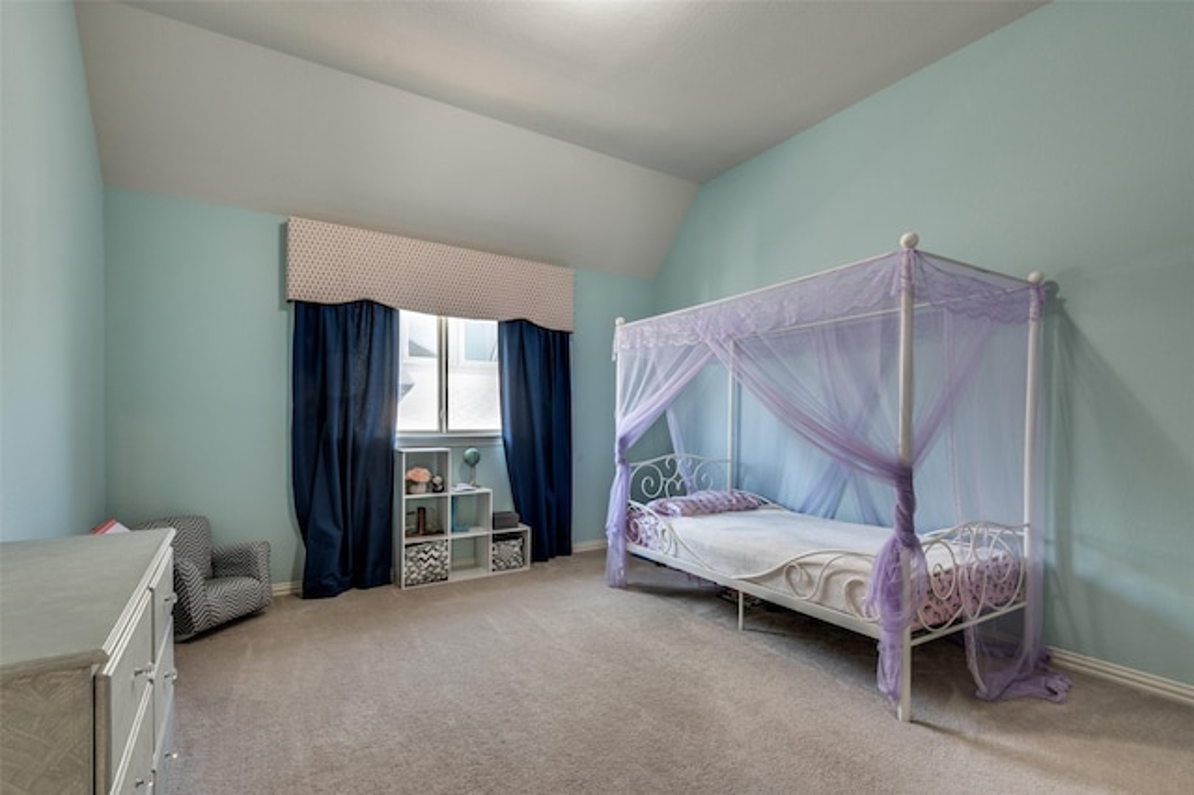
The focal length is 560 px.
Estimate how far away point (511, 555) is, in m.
4.754
